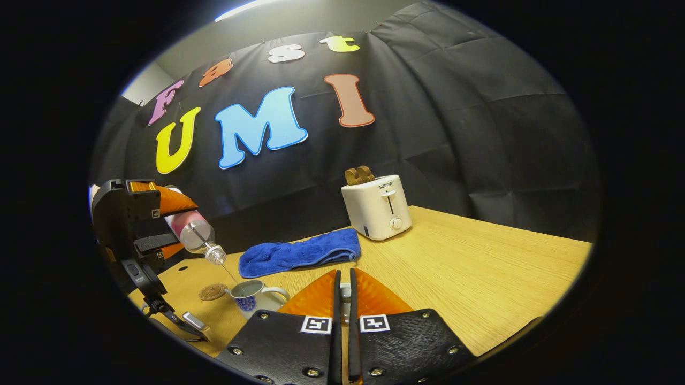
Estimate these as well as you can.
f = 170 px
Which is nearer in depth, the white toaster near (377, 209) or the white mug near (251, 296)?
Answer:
white mug
